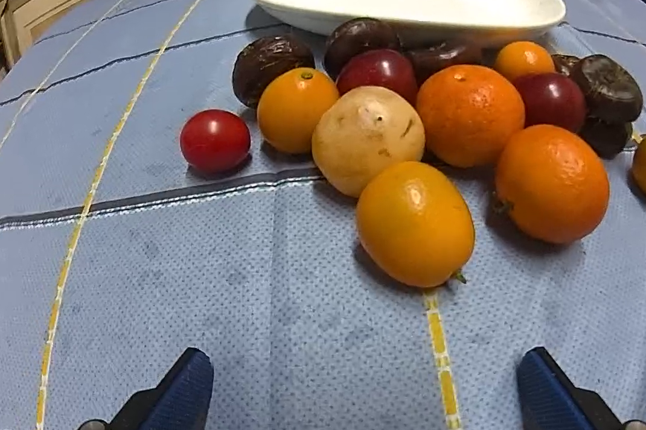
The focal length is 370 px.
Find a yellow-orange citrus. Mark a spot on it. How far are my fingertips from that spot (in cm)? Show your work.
Where the fingertips would meet: at (364, 347), depth ≈ 13.1 cm
Yellow-orange citrus: at (415, 224), depth ≈ 10.7 cm
Forward = object depth - fingertip depth = 10.7 - 13.1 = -2.4 cm
Right of the fingertips ≈ 1.5 cm
Down from the fingertips ≈ -4.2 cm
Total distance = √(forward² + right² + down²) = √((-2.4)² + 1.5² + (-4.2)²) = 5.1 cm
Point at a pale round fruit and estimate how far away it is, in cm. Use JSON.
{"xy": [368, 139], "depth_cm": 12.3}
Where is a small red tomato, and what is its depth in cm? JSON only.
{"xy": [214, 141], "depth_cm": 14.0}
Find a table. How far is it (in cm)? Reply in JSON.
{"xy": [309, 335], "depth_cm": 11.9}
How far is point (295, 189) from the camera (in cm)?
15.3
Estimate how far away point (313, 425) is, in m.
0.10
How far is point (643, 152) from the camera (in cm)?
14.2
